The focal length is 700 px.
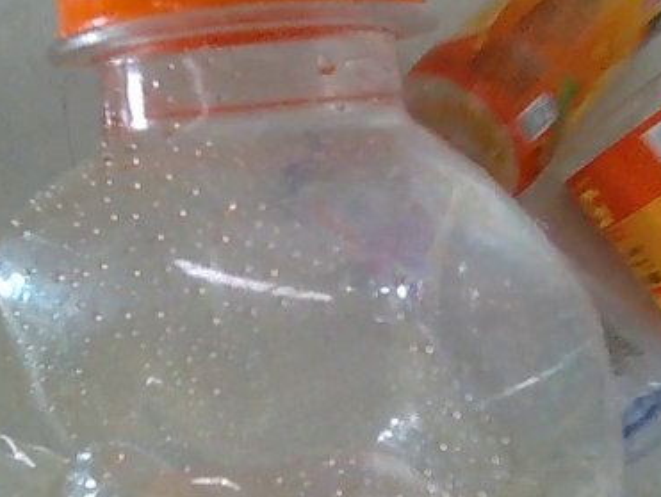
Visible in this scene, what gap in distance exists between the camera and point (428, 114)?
0.866 ft

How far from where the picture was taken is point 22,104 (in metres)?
0.299

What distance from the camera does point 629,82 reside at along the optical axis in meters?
0.324

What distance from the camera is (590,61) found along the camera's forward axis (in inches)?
10.27

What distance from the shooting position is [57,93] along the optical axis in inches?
11.89

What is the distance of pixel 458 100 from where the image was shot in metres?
0.249

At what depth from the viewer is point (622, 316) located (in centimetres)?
28.7

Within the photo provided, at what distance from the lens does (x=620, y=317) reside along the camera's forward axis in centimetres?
28.6

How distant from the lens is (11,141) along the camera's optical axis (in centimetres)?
29.3

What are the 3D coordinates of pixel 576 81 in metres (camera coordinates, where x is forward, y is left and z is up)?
(0.258, -0.088, 0.060)
